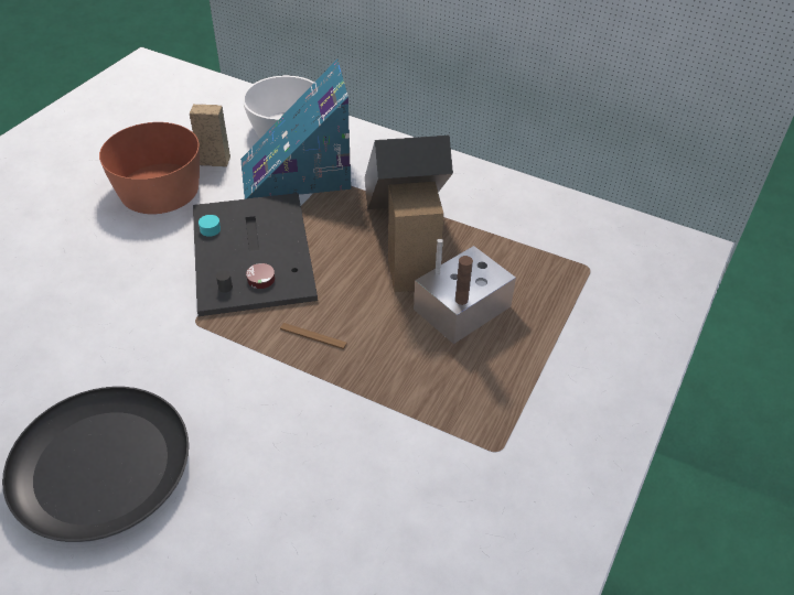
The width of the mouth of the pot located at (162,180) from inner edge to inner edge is 13.3cm.
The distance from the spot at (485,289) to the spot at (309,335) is 22.0cm.
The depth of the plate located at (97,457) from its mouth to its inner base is 1.5cm.
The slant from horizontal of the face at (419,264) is 90 degrees.
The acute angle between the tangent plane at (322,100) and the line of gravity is 45 degrees.
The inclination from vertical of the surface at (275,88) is 11 degrees.
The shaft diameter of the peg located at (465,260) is 1.6cm.
